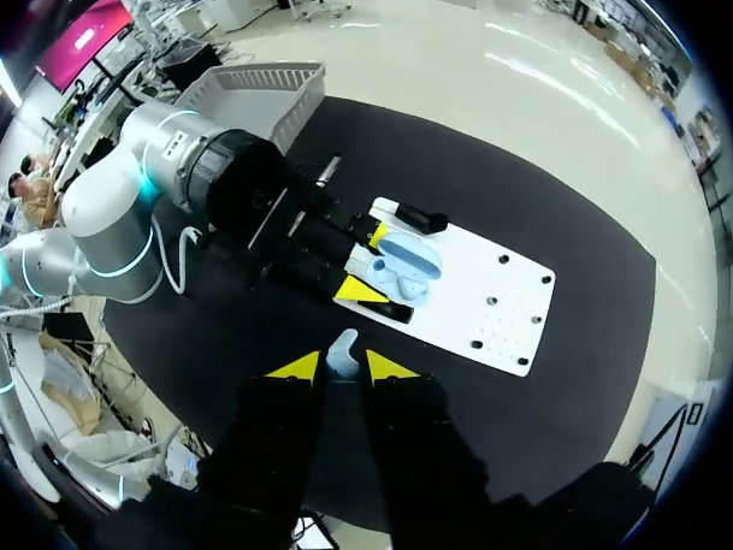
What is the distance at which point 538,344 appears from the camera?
293 millimetres

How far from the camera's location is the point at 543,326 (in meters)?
0.296

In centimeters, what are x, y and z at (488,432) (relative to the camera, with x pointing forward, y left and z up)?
(27.6, -17.2, -22.1)

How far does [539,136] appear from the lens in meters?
1.148

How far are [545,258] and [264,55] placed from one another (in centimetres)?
266.7

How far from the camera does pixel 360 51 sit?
1455mm

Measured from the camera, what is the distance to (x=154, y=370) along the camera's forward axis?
324 mm

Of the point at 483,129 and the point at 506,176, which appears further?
the point at 483,129

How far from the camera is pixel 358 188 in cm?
35.3

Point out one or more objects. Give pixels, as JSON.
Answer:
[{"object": "small blue earbud", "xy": [341, 348]}]

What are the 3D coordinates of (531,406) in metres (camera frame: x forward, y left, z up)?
(0.277, -0.242, -0.193)

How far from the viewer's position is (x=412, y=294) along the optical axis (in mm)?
174

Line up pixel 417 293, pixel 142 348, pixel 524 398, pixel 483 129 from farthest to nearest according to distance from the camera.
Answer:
pixel 483 129 > pixel 142 348 > pixel 524 398 > pixel 417 293

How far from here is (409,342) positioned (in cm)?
30.9

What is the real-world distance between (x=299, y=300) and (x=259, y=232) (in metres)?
0.166

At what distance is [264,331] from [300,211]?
0.206 metres

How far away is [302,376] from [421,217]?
0.865ft

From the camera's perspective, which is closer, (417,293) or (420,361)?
(417,293)
